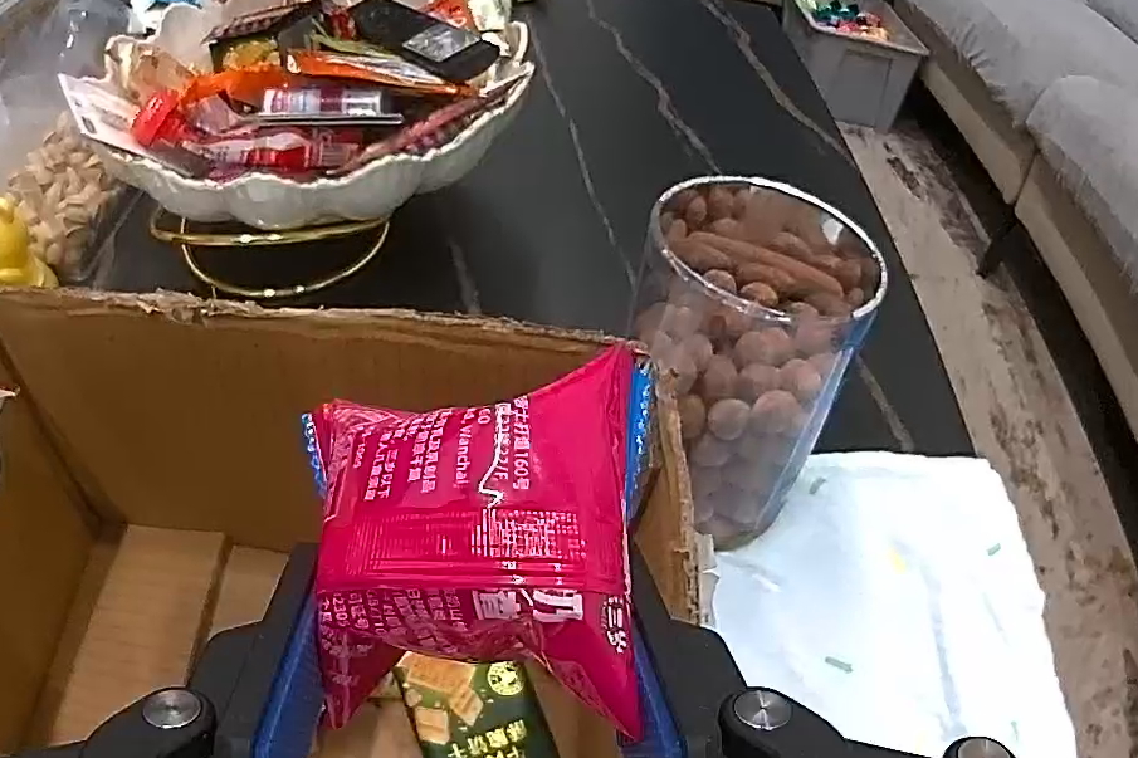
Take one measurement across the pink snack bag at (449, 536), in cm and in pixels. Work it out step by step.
Actual span ≈ 4.1 cm
Endpoints: (319, 533), (627, 541)
Span in the image = √((627 − 319)² + (541 − 533)²) = 308 px
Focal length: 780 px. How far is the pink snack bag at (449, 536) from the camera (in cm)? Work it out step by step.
Distance = focal length × actual span ÷ span in the image = 780 × 4.1 ÷ 308 = 10.4 cm
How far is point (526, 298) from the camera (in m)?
0.465
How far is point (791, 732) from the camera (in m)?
0.068
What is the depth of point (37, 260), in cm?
44.2
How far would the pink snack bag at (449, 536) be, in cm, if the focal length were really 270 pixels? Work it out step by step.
Distance = focal length × actual span ÷ span in the image = 270 × 4.1 ÷ 308 = 3.6 cm
